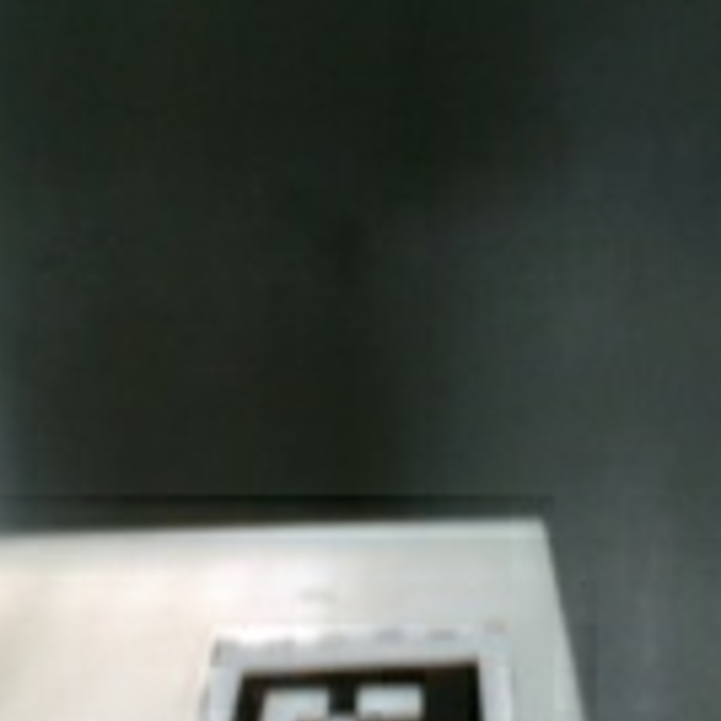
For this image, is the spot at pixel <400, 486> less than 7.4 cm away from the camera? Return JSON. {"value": false}
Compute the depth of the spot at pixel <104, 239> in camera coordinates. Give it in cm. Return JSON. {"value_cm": 12.8}
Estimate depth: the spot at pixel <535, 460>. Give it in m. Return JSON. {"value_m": 0.128}
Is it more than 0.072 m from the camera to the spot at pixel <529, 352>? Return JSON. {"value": true}
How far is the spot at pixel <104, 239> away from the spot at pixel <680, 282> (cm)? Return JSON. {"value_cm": 8.4}
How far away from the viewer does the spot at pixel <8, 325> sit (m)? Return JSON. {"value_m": 0.131}
